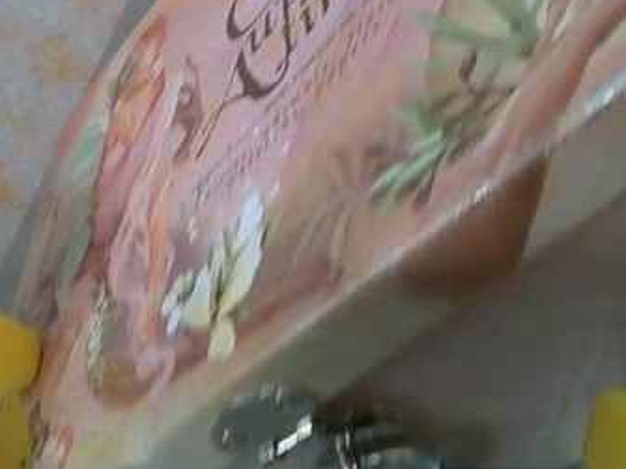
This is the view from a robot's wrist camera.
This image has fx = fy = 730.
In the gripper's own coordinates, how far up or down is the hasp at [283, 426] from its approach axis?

down 0.9 inches

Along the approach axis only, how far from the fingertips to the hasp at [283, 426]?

about 0.9 inches

